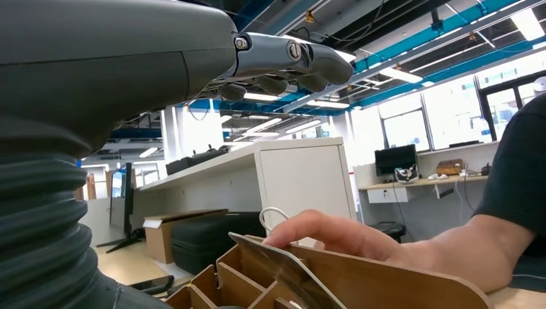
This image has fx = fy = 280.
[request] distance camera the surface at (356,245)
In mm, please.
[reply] approximately 215 millimeters
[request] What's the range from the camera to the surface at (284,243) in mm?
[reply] approximately 185 millimeters
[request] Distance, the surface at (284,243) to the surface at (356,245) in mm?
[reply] approximately 65 millimeters
